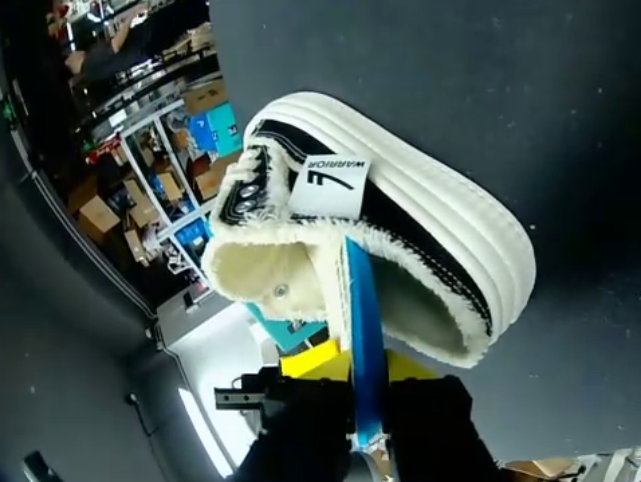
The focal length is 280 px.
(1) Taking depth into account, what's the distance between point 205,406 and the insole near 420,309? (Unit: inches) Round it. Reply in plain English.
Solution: It comes to 149 inches.
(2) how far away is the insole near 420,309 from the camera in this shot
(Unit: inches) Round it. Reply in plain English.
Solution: Around 5 inches.
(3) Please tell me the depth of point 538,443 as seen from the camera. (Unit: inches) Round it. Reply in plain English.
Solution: The depth is 6 inches.
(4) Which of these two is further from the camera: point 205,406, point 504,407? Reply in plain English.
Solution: Looks like point 205,406.
